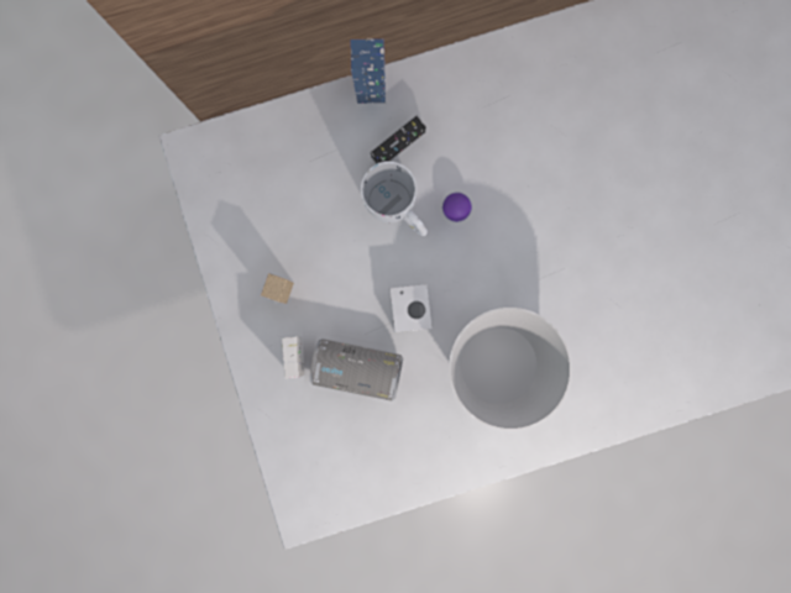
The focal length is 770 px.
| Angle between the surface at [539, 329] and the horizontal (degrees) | 79 |
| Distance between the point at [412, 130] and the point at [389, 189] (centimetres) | 9.1 |
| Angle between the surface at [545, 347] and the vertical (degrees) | 12 |
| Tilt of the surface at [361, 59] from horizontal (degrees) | 0 |
